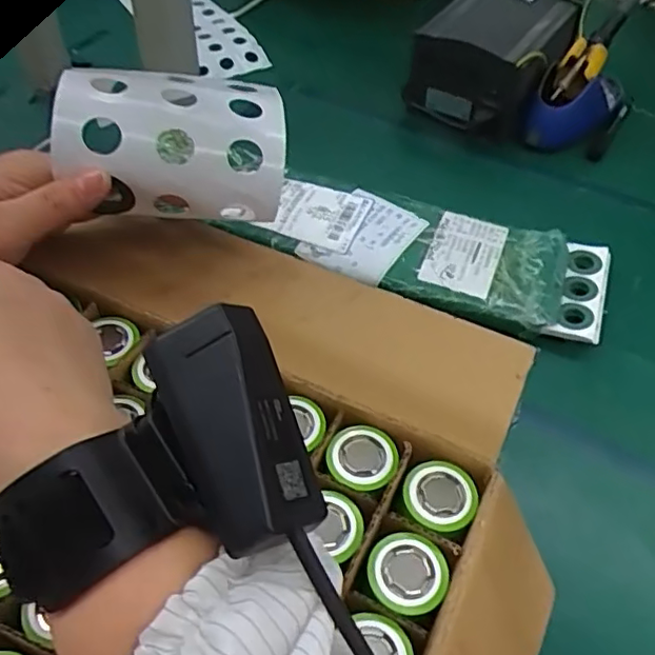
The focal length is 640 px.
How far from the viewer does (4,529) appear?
17.6cm

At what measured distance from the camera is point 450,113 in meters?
0.72

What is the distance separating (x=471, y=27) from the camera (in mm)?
709

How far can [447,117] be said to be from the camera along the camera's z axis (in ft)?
2.37

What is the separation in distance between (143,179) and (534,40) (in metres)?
0.53

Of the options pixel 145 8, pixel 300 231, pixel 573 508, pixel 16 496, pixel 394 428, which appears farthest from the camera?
pixel 145 8

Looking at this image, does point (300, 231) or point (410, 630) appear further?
point (300, 231)

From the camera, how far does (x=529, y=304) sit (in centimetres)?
54.9

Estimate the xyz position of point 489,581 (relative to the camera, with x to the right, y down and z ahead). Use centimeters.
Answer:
(6.7, 10.5, 26.5)

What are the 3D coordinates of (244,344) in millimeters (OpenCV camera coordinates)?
(-25, 5, 193)

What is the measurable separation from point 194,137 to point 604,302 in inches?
15.42

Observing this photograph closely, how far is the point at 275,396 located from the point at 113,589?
68 millimetres

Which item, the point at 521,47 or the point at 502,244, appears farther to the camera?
the point at 521,47

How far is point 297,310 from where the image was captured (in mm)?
350

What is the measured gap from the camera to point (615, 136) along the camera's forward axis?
0.72m

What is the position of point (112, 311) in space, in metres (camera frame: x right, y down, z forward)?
(-0.113, -0.009, 0.337)

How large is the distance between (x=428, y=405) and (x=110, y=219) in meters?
0.22

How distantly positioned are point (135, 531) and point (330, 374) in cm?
15.0

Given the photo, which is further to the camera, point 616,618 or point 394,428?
point 616,618

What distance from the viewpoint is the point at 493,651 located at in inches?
10.55

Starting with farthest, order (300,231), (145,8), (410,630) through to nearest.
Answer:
(145,8) → (300,231) → (410,630)

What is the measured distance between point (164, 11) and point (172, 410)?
53.6cm

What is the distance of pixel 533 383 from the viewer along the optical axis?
51.4 centimetres
